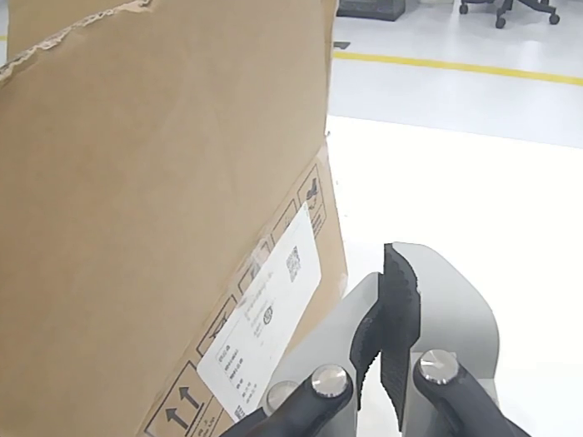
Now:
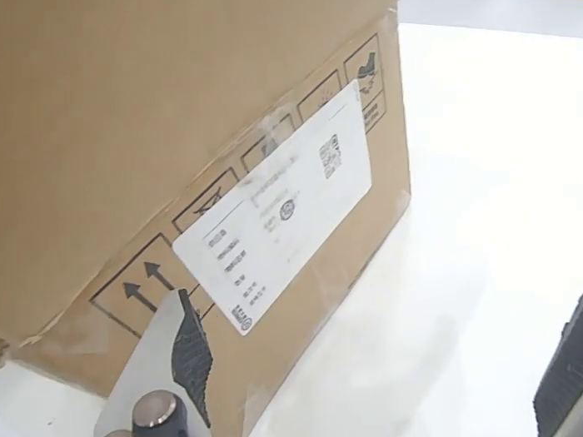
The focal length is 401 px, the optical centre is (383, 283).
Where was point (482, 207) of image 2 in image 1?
hidden
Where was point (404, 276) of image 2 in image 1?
hidden
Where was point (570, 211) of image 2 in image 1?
[503, 298]
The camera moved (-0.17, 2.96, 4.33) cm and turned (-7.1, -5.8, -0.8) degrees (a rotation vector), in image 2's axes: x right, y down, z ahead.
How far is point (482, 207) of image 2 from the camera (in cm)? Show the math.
Match in image 1: hidden, so can't triangulate
Depth ≈ 33.6 cm
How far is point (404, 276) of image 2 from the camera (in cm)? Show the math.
Match in image 1: hidden, so can't triangulate
Depth ≈ 30.8 cm
